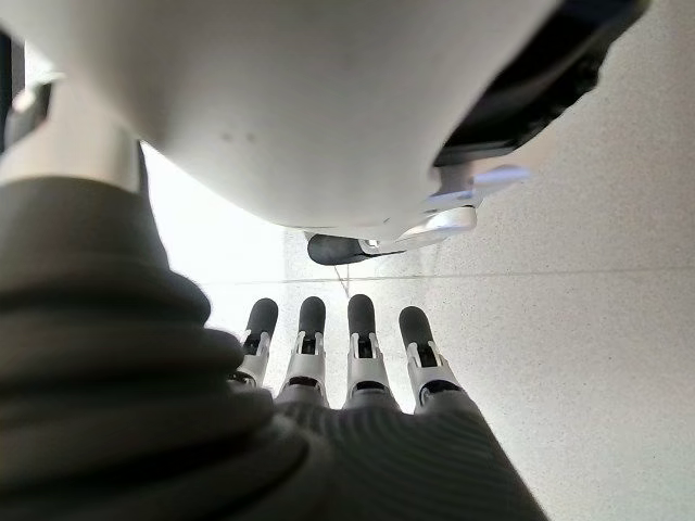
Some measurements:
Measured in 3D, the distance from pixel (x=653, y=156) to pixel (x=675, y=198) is 83 millimeters.
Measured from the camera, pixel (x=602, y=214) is 551 millimeters away.
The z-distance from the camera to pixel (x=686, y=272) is 550 millimeters.
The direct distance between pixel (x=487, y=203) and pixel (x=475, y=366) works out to 283 millimeters.
